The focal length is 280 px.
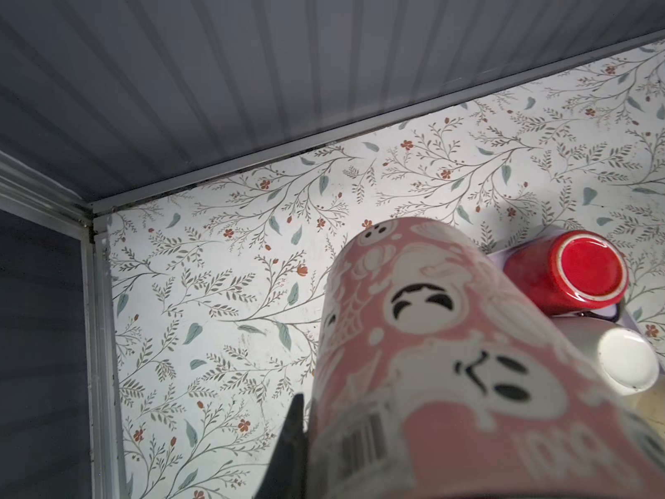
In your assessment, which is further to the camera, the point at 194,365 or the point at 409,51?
the point at 409,51

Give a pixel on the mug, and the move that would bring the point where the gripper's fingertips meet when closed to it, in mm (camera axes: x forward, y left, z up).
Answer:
(436,345), offset (-26, -30, 30)

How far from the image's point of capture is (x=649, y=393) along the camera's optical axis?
29.6cm

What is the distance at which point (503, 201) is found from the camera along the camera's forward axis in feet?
1.424

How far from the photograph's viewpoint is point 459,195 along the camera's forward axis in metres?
0.437

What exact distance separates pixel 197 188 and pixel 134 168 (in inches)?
4.08

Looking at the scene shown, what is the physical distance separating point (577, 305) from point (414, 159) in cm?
27.0

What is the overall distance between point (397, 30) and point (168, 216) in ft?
1.351

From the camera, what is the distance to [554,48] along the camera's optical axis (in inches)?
19.60

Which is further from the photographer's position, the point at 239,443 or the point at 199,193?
the point at 199,193

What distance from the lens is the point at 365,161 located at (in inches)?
17.88

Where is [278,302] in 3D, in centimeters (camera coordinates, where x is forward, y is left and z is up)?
(39.4, 7.7, -7.1)

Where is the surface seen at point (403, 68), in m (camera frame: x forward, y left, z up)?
(0.432, -0.107, 0.256)

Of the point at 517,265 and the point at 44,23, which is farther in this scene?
the point at 517,265

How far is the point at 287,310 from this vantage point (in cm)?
39.1

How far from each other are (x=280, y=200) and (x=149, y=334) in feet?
0.855

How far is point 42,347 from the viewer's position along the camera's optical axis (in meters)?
0.354

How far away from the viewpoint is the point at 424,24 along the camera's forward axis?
37.6 centimetres
